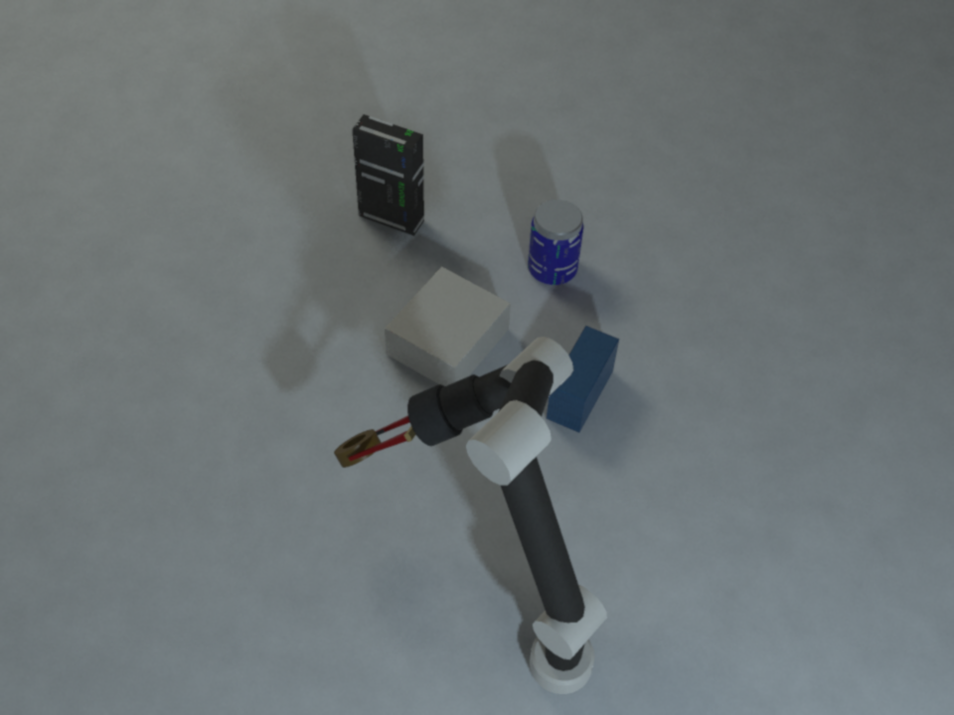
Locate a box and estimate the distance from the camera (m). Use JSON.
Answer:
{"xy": [447, 328], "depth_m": 1.679}

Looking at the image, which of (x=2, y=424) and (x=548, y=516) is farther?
(x=2, y=424)

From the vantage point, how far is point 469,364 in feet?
5.525

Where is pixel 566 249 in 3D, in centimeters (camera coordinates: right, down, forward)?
(12.8, -15.3, 174.2)

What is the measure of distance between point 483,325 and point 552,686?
20.00 inches

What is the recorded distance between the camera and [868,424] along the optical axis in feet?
5.496

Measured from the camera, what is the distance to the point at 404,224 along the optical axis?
6.062 feet

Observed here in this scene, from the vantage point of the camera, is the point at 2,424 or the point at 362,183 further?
the point at 362,183

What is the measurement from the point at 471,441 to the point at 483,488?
0.437 meters

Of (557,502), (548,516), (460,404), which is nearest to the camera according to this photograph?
(548,516)

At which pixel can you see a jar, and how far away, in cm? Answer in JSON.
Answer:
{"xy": [556, 241], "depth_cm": 173.0}

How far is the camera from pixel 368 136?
68.25 inches

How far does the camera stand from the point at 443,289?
172.0 cm

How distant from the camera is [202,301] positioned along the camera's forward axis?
177.3 centimetres

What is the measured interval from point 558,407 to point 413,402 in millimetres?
284

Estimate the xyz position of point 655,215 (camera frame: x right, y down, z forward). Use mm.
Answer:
(277, -220, 1898)

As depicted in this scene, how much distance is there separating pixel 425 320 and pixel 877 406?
63.7cm

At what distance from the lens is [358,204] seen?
6.097 ft

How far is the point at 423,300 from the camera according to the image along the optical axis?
170.7cm
